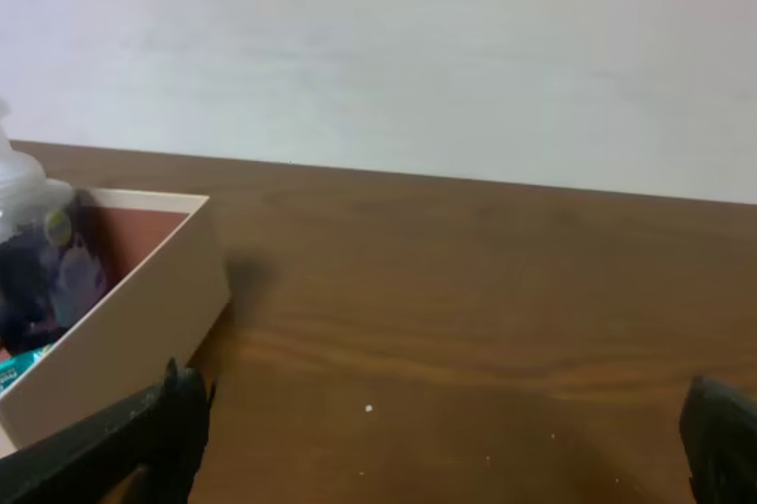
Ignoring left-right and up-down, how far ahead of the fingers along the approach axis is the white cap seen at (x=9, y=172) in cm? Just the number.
20.0

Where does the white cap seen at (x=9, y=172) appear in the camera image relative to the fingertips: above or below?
above

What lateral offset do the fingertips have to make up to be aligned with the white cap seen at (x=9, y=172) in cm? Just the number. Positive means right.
-26.0

